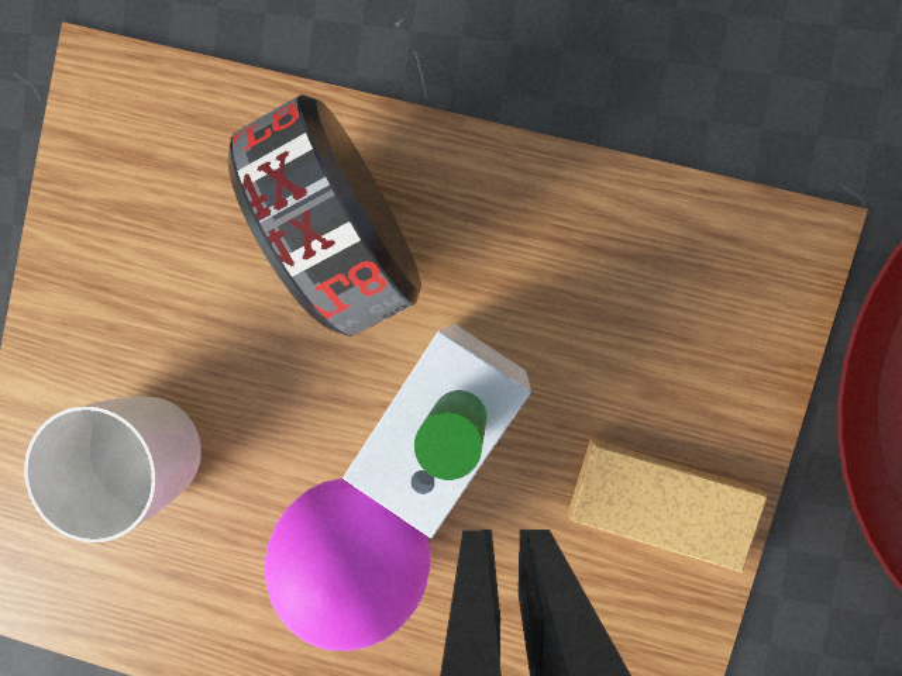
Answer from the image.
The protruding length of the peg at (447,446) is 42 millimetres.
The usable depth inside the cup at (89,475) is 35 millimetres.
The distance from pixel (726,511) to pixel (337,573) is 160 millimetres.
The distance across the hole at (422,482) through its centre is 9 millimetres.
